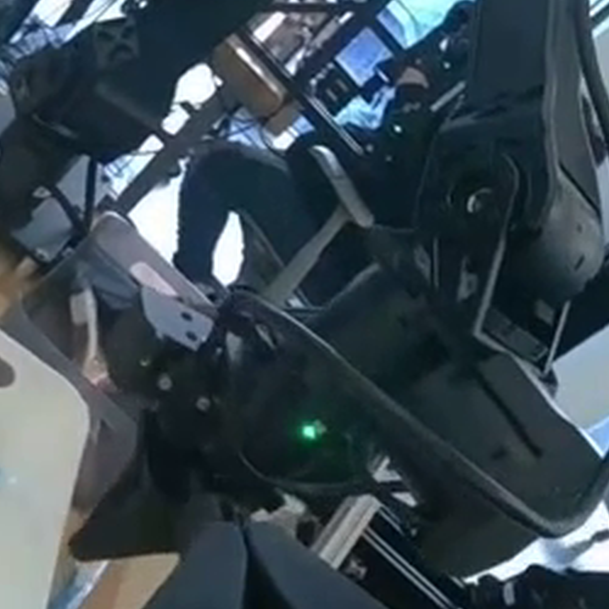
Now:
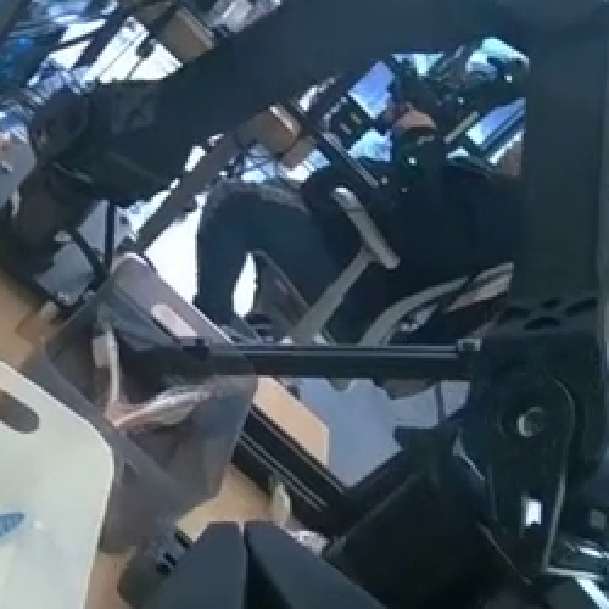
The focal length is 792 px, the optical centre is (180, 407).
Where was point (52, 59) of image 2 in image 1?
[35, 16]
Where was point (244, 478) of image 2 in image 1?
hidden
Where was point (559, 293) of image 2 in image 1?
moved
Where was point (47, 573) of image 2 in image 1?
[21, 528]
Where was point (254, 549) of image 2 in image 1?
on the gripper
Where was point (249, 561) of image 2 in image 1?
on the gripper
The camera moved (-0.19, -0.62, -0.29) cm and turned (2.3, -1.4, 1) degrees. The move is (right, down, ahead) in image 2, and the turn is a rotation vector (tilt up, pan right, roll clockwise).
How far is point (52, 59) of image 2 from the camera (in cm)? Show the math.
Same point in image 1: (35, 16)
Lens distortion: small
Corrected for the turn = (35, 16) rotated by (-2.3, 1.4, -1) degrees = (51, 59)
Parallax in x = 51 - 52 = -1 px, too small to triangulate
Depth ≈ 266.7 cm
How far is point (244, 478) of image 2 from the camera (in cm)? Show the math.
Same point in image 1: hidden, so can't triangulate
Depth ≈ 67.3 cm
